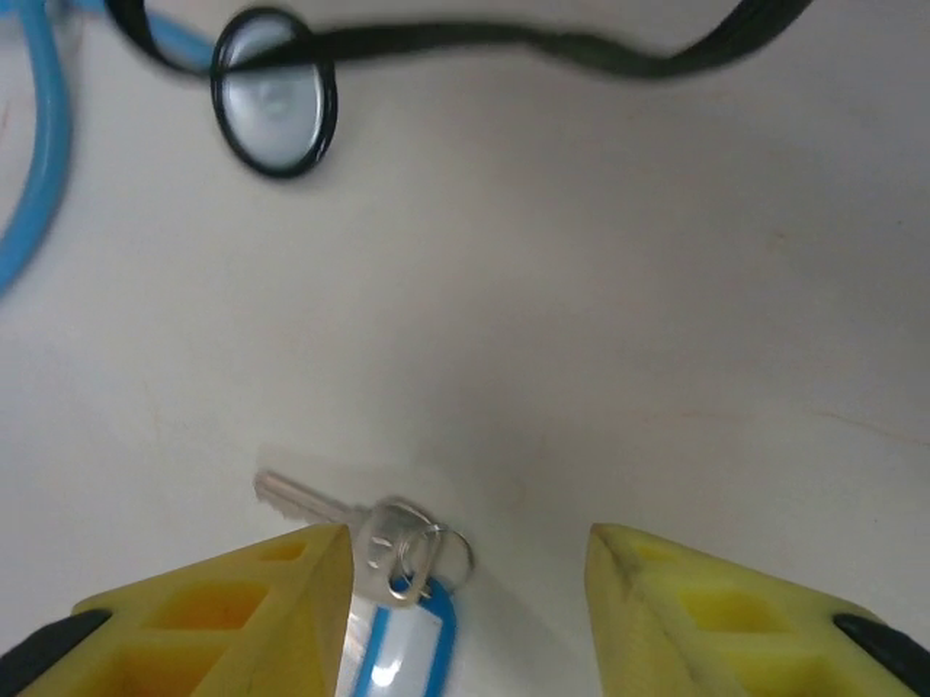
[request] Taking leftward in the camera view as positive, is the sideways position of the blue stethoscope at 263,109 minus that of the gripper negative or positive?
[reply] Positive.
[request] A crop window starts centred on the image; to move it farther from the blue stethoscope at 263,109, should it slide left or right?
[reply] Right.
